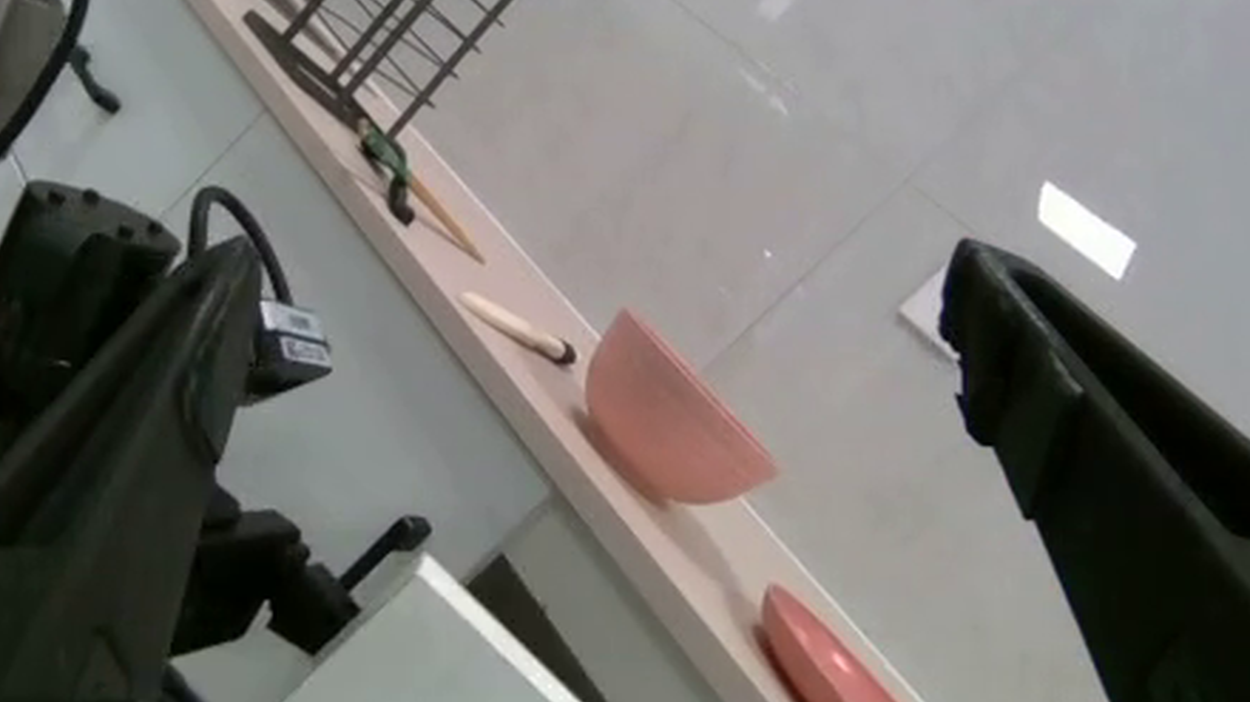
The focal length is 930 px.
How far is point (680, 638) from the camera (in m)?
0.459
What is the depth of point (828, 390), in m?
1.085
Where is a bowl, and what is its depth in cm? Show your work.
Position in the image: (677, 430)
Opposite edges: (591, 355), (733, 498)
Span in pixels = √((733 − 591)² + (498 − 355)²) = 202 px
Real span ≈ 13.3 cm
Depth = focal length × real span / span in pixels = 930 × 13.3 / 202 = 61.2 cm
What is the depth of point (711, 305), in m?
1.182
